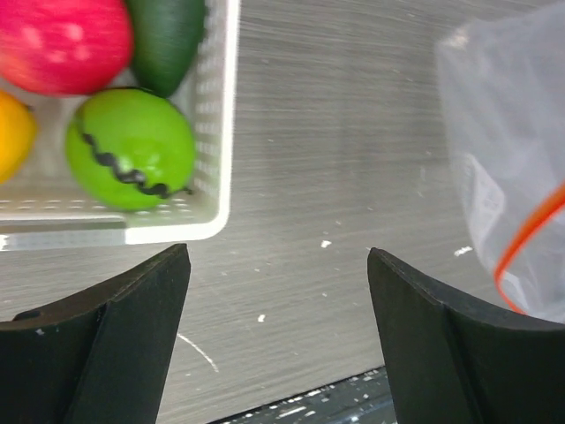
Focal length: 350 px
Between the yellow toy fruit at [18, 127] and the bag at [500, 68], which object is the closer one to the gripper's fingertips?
yellow toy fruit
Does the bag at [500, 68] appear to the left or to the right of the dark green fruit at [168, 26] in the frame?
right
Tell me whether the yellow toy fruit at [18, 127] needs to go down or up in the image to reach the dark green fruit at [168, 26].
up
